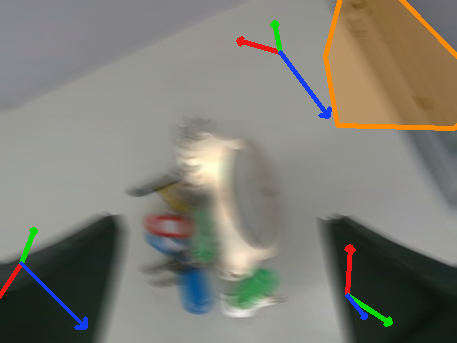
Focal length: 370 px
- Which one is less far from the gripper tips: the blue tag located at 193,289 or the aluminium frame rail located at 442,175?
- the blue tag
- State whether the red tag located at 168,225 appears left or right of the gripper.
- left
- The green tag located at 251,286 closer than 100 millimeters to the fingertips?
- no
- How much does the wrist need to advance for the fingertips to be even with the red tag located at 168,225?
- 128 millimeters
